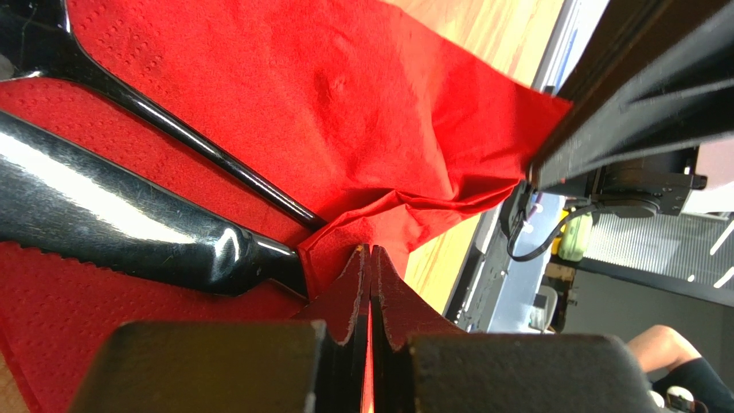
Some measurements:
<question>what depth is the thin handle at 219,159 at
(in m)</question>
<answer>0.093 m</answer>
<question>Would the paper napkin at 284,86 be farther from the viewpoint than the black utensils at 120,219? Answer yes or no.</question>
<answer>yes</answer>
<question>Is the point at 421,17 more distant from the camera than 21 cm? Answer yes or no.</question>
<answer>no</answer>
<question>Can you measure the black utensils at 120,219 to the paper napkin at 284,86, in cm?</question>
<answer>5.6 cm</answer>
